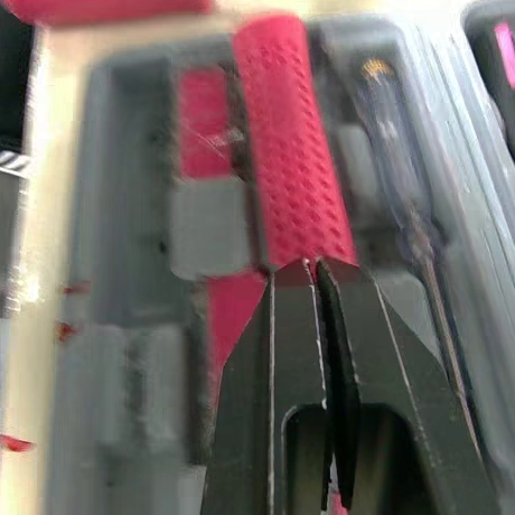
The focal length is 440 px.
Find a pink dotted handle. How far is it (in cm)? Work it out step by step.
Pixel: (303, 212)
Edge pixels: (252, 149), (325, 137)
Size in pixels = sqrt((325 - 252)**2 + (149 - 137)**2) = 74 px
Actual size ~ 2.1 cm
Depth = focal length * actual size / size in pixels = 440 * 2.1 / 74 = 12.5 cm
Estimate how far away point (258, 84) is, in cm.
13.4
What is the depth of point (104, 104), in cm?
15.0
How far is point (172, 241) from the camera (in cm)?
12.6
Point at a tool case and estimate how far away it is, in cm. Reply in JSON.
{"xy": [174, 243], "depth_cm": 12.6}
